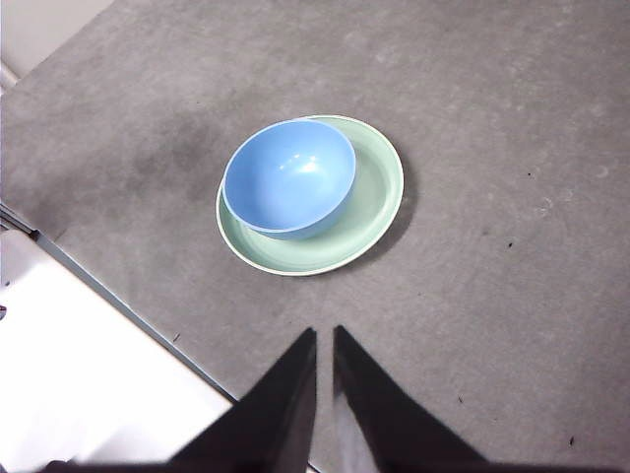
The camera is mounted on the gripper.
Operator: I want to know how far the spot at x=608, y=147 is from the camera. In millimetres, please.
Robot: 435
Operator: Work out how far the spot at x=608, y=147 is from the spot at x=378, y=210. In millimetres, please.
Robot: 231
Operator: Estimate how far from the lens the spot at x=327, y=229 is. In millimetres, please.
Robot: 435
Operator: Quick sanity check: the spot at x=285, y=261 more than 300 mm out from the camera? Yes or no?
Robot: Yes
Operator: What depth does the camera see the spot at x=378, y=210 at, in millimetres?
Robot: 447
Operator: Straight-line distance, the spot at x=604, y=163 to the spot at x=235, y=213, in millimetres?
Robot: 358
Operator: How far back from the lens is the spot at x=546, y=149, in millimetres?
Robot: 448
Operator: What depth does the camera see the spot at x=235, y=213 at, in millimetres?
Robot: 427
